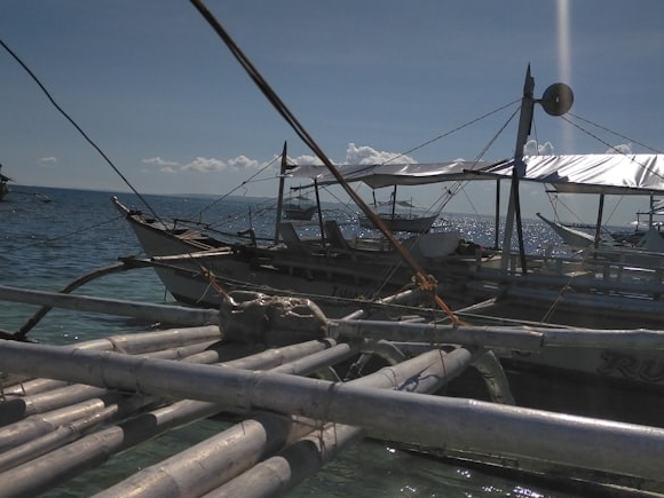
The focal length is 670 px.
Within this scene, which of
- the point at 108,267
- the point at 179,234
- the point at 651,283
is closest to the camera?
the point at 108,267

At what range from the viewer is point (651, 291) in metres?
13.5

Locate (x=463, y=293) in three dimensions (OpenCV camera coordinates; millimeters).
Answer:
(2682, 946, 14471)

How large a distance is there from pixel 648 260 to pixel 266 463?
24095 millimetres

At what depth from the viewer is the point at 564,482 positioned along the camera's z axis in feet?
24.1

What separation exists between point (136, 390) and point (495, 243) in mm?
15946

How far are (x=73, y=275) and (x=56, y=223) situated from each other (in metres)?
46.5

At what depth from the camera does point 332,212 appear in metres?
23.6

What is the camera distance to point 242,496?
3.24 m

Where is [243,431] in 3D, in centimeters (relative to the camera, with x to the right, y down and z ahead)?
(-50, 102, 372)

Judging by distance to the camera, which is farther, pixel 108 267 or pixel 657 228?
pixel 657 228

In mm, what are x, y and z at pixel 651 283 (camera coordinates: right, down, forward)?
(6257, 704, 14203)

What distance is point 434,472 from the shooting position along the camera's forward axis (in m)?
8.13

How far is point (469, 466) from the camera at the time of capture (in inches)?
309

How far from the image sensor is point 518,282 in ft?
47.0

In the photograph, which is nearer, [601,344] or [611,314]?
[601,344]

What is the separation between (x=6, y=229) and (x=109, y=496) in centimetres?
5549

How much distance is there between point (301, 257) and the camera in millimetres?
16706

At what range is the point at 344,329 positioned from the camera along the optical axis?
6438mm

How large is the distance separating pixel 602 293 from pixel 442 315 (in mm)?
4983

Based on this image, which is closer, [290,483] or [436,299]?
[290,483]

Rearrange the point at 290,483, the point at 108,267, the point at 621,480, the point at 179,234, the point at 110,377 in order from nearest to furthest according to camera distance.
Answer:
the point at 290,483 < the point at 110,377 < the point at 621,480 < the point at 108,267 < the point at 179,234

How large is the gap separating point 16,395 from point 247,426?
2.05 meters
